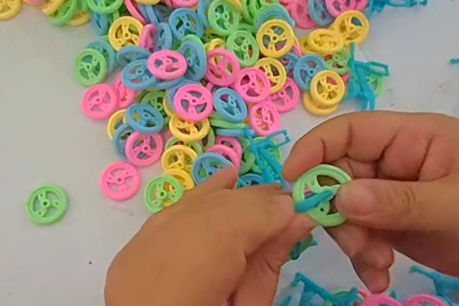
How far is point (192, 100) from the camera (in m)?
0.277
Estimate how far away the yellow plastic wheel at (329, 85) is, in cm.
30.8
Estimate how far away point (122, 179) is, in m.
0.284
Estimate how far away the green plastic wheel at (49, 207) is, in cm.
28.0
